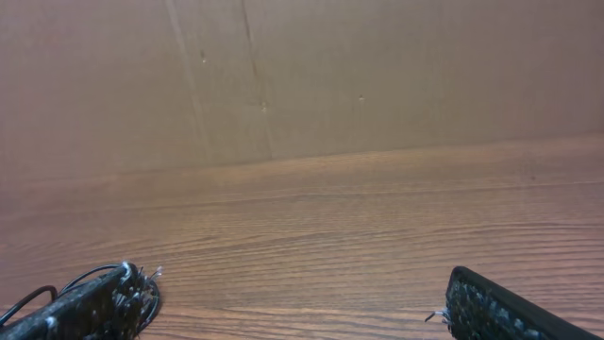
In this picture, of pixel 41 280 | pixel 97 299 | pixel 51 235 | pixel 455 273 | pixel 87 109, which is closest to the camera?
pixel 97 299

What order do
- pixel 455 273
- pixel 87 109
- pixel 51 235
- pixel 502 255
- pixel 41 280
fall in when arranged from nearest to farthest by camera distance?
pixel 455 273
pixel 502 255
pixel 41 280
pixel 51 235
pixel 87 109

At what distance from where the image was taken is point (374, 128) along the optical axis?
605mm

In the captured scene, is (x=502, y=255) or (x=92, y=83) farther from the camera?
(x=92, y=83)

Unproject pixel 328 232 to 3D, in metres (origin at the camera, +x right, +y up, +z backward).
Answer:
(0.039, -0.085, -0.409)

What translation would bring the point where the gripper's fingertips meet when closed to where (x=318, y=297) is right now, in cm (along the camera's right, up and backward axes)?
(2.0, -9.8, -22.2)

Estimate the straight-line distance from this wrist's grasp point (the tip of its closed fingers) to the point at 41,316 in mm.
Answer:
62

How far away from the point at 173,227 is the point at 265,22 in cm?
38.7

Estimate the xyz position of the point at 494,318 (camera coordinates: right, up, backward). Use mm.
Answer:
(47, -36, -73)

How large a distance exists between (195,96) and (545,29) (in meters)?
0.634

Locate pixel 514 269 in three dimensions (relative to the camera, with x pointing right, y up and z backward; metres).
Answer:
(0.219, -0.102, -0.308)

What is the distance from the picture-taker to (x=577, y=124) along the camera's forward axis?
21.69 inches

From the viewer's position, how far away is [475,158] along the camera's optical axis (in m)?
0.530

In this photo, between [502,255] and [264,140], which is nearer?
[502,255]

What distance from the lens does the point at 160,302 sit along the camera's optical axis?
34.2cm

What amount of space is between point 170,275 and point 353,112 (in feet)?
1.379

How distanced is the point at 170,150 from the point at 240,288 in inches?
17.63

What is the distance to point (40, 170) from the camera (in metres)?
0.765

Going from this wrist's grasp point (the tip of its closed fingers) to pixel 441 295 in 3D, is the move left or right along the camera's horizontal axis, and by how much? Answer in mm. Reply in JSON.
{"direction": "right", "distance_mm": 138}

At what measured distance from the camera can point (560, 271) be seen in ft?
0.979

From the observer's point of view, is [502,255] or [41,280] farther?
[41,280]

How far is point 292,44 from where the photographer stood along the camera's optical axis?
0.559 m

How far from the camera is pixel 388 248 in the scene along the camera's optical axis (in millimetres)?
364

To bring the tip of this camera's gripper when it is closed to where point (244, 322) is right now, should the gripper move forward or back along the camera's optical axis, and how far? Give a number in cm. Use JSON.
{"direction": "forward", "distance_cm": 20.7}

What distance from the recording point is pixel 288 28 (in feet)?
1.797

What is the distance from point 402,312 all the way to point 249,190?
340 mm

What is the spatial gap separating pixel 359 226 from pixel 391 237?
0.151 ft
